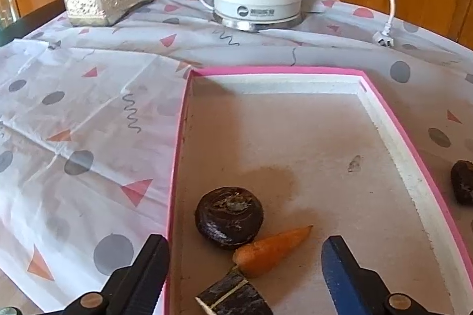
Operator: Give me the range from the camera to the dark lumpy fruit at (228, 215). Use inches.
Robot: Roughly 7.2 inches.
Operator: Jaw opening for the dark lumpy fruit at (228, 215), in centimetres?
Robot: My estimate is 4.1 centimetres.
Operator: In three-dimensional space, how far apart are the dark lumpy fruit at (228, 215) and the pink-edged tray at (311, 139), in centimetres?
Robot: roughly 12.0 centimetres
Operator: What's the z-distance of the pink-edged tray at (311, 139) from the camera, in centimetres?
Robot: Looks like 26.6 centimetres.
